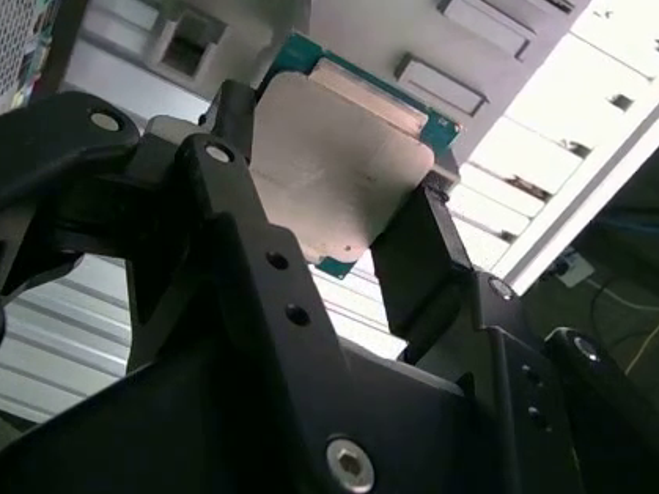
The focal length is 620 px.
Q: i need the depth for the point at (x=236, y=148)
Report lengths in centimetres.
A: 11.3 cm
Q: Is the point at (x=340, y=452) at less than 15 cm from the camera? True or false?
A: True
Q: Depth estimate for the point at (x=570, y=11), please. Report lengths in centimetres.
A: 33.9 cm
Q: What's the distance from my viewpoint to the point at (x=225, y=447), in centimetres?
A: 6.9 cm
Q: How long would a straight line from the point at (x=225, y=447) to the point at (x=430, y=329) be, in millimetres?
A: 67 mm
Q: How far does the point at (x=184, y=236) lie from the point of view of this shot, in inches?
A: 3.8 in
